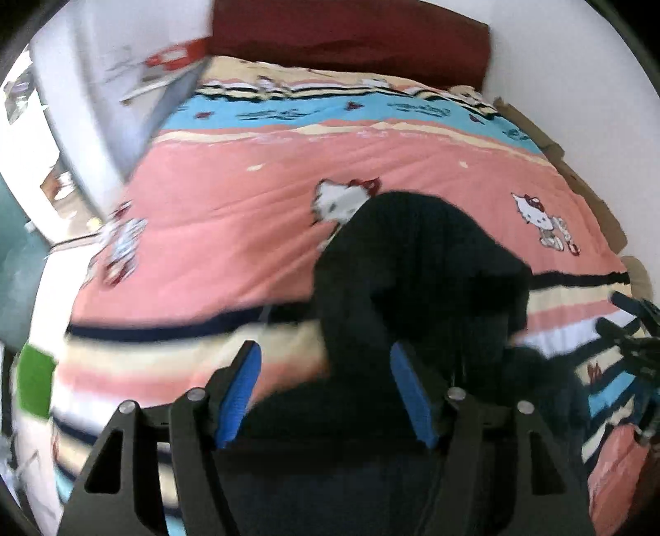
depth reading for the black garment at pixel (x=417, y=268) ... 11 in.
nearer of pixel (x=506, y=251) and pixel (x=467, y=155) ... Pixel (x=506, y=251).
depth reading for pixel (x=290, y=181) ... 18 in.
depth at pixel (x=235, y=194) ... 17 in.
